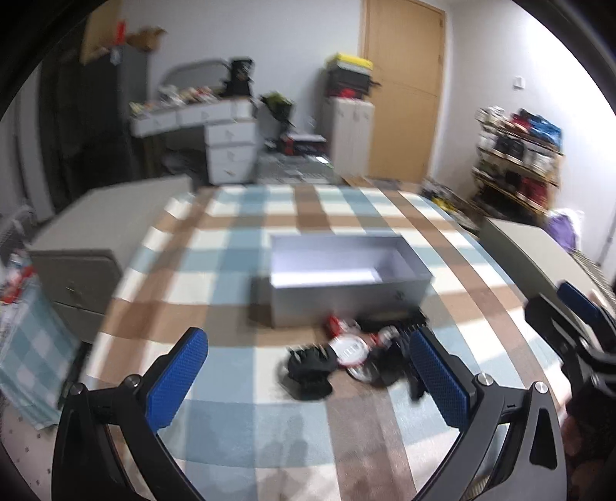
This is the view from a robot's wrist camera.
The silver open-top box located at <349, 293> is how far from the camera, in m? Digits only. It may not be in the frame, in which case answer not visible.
0.24

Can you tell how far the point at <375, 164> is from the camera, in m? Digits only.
2.12

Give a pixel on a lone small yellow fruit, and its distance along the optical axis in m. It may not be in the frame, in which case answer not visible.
not visible

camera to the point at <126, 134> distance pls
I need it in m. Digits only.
1.17

